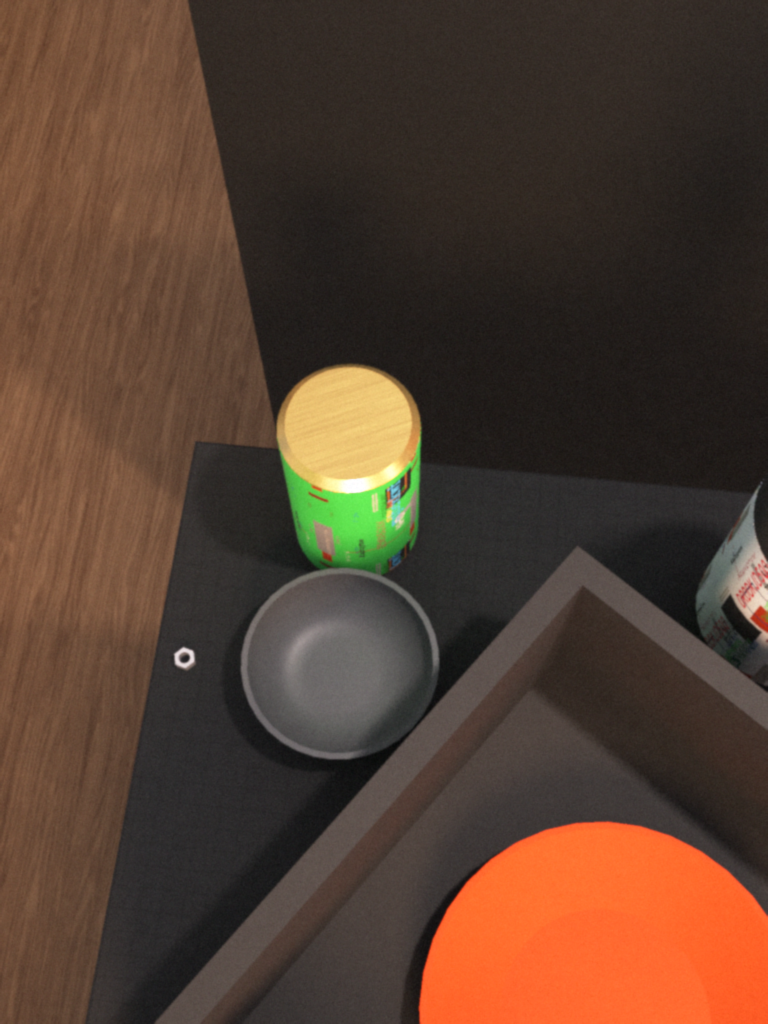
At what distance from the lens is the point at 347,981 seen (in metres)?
0.585

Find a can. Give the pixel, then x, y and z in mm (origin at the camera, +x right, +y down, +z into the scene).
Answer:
(352, 467), at (-14, -20, 561)

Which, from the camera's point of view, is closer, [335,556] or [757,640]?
[757,640]

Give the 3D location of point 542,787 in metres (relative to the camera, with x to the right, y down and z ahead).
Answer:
(0.078, 0.136, 0.619)

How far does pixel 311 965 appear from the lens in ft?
1.929

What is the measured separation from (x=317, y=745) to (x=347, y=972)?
0.350 feet

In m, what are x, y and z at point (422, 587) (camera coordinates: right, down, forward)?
(0.021, 0.040, 0.667)

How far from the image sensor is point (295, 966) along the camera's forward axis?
1.929 feet

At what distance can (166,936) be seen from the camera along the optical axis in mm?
599

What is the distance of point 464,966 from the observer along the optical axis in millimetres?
573

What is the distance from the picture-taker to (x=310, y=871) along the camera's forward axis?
492 mm

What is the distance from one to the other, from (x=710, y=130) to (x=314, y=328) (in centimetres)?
33.5

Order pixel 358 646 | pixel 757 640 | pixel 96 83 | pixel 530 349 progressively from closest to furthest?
pixel 757 640, pixel 358 646, pixel 530 349, pixel 96 83

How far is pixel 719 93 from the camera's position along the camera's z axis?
653 millimetres

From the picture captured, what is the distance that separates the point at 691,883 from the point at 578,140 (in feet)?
1.309

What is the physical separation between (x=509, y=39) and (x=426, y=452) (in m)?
0.484

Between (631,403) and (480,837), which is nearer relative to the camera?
(480,837)

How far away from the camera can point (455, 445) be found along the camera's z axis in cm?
106.2
